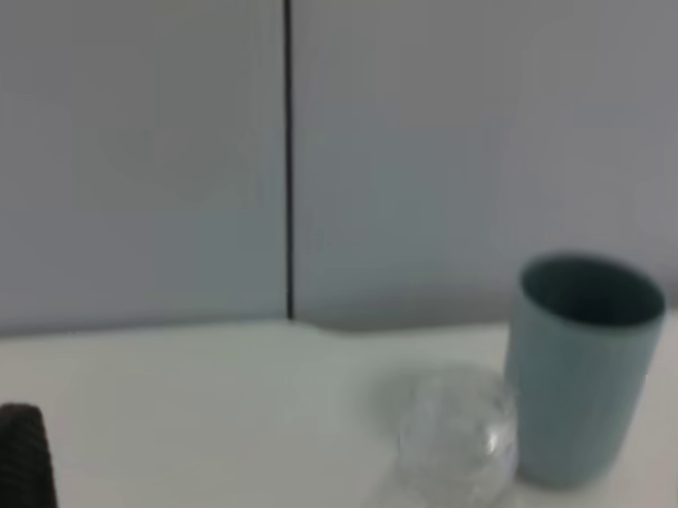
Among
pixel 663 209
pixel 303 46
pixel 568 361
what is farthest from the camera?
pixel 663 209

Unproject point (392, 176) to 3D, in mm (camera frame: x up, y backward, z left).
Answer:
(53, -533, -37)

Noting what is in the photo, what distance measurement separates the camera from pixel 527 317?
39.7 cm

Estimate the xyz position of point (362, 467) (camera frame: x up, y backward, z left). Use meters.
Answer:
(-0.112, -0.407, -0.012)

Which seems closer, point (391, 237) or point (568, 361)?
point (568, 361)

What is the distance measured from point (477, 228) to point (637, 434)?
178 millimetres

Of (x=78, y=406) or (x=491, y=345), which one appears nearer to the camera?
(x=78, y=406)

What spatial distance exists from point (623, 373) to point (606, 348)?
1.7 cm

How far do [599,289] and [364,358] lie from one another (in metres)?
0.154

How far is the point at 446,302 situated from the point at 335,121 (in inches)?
6.59

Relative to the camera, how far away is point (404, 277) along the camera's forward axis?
0.569 meters

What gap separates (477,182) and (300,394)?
198 millimetres

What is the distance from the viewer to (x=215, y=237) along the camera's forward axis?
526 millimetres

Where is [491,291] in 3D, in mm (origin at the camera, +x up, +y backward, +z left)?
(-29, -589, -115)

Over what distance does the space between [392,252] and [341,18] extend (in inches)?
6.62

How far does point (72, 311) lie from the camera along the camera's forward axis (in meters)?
0.527

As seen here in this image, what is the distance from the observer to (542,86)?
520mm

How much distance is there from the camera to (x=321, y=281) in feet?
1.826

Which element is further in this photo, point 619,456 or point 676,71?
point 676,71

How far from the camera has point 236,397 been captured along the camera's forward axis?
0.457 meters

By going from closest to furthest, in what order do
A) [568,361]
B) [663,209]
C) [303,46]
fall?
[568,361] < [303,46] < [663,209]

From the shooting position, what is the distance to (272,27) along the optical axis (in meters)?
0.467

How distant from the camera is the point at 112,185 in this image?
49.7cm
